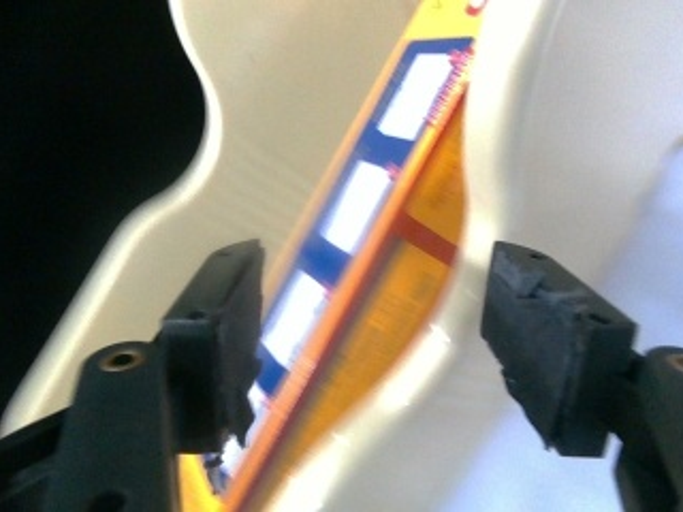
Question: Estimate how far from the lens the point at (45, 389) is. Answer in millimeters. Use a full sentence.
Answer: The point at (45, 389) is at a depth of 243 millimetres.

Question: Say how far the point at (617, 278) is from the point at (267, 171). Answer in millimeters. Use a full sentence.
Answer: The point at (267, 171) lies at a distance from the point at (617, 278) of about 191 millimetres.

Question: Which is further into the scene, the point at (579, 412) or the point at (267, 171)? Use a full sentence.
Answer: Checking the point at (579, 412) against the point at (267, 171), the farther from the camera turns out to be the point at (267, 171).

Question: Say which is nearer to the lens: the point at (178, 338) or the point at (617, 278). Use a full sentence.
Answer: Between the point at (178, 338) and the point at (617, 278), the one more in the foreground is the point at (178, 338).

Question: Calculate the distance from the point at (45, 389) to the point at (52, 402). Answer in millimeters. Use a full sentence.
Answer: The point at (45, 389) and the point at (52, 402) are 8 millimetres apart.

